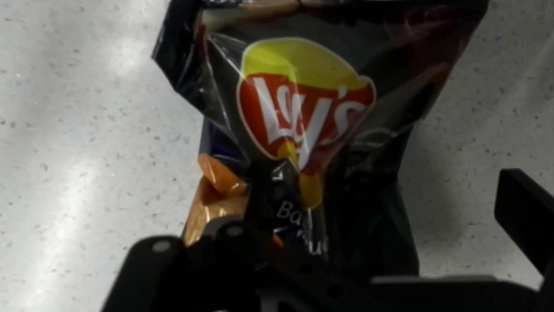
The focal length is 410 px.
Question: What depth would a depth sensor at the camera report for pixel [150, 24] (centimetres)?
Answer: 18.3 centimetres

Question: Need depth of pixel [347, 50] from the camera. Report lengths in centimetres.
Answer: 13.7 centimetres

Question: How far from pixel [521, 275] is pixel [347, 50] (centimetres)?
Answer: 17.8 centimetres

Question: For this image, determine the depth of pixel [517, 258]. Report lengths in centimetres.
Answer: 22.3 centimetres

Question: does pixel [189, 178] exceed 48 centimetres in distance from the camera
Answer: No

